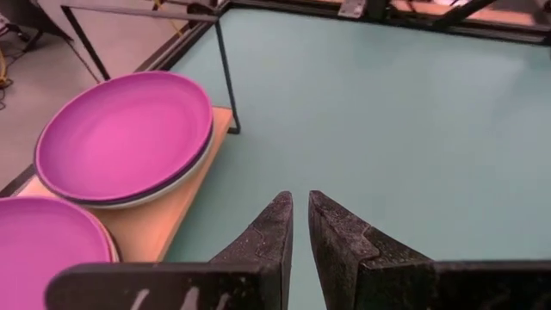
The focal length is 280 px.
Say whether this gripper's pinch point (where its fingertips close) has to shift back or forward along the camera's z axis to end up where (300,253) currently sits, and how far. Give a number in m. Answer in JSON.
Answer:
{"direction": "forward", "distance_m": 0.212}

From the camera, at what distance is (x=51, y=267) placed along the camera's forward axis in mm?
240

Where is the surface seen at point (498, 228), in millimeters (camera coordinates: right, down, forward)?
(271, 87, 338)

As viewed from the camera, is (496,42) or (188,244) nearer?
(188,244)

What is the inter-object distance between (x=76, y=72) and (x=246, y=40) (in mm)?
2173

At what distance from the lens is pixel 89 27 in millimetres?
2416

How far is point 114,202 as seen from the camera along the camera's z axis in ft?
0.877

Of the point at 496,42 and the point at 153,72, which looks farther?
the point at 496,42

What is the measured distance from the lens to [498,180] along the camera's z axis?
0.383 metres

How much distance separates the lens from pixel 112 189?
0.294m

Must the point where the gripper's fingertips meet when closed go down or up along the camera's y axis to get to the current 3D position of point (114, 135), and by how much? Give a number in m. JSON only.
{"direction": "up", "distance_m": 0.046}

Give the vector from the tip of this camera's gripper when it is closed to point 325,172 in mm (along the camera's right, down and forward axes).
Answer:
(58, 2, 284)

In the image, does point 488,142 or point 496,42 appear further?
point 496,42

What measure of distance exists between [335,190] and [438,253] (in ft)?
0.455

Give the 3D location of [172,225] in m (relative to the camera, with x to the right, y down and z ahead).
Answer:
(-0.113, 0.073, 0.299)

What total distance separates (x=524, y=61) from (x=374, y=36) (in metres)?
0.304

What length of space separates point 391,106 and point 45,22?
2727mm

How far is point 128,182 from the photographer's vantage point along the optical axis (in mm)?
301

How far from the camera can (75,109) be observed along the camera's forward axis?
345mm

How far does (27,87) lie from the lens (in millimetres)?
2034

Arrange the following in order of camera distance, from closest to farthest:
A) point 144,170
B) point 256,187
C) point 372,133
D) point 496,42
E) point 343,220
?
point 343,220
point 144,170
point 256,187
point 372,133
point 496,42

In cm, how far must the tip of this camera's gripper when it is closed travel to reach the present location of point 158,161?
25.6

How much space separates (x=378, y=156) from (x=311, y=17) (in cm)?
44.8

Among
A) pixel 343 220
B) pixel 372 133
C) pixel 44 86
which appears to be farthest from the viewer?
pixel 44 86

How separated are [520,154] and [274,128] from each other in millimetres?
373

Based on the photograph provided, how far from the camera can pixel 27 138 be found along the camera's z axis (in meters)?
1.706

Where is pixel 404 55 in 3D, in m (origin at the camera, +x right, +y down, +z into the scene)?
(0.265, -0.214, 0.582)
